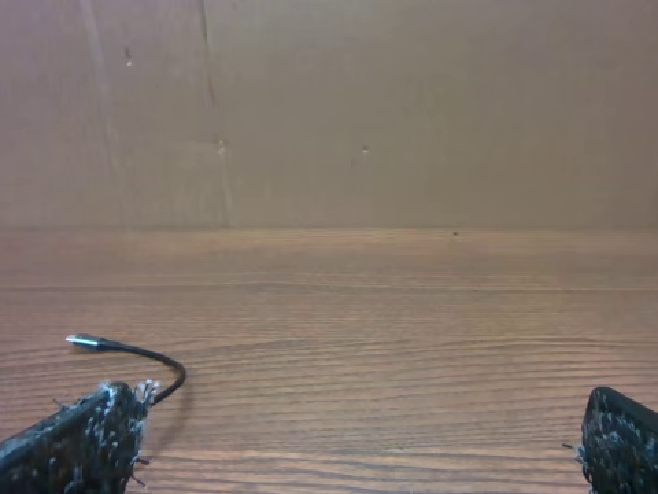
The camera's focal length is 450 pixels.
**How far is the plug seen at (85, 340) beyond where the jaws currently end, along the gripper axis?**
9.9 in.

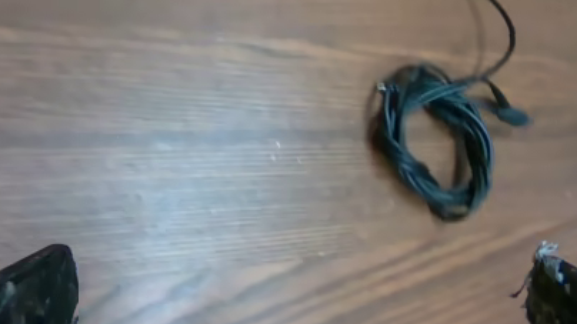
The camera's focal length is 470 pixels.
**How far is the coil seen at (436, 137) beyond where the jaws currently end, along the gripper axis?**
10.6 in.

